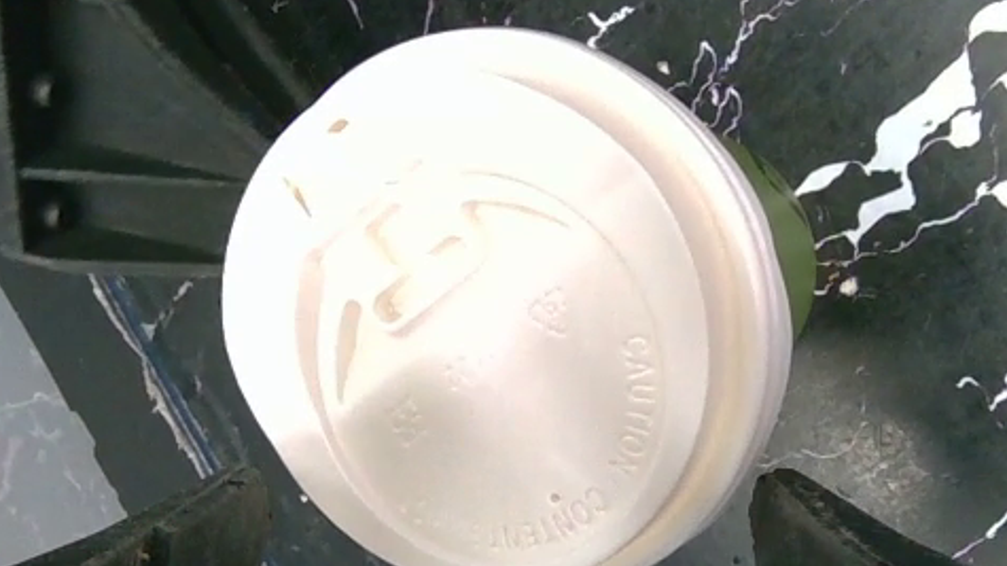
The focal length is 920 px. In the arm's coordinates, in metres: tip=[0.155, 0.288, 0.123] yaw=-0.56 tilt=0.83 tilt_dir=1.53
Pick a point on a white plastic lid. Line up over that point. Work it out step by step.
White plastic lid: pixel (499, 367)
Spot straight below the gripper: (502, 484)
Gap right in the picture: about 0.007 m
Gap up in the picture: about 0.021 m
Picture right, in the arm's axes = (cos(yaw), sin(yaw)) = (cos(-0.56), sin(-0.56)) = (0.847, -0.531)
Picture up, in the arm's axes = (-sin(yaw), cos(yaw)) = (0.531, 0.847)
Move = gap right * picture right + gap up * picture up = 0.007 * (0.847, -0.531) + 0.021 * (0.531, 0.847) = (0.017, 0.014) m
Goal = tip + move = (0.155, 0.288) + (0.017, 0.014) = (0.172, 0.302) m
Length of the move = sqrt(0.017^2 + 0.014^2) = 0.022 m
Lined up already (within 0.02 m)? 0.022 >= 0.02, so no
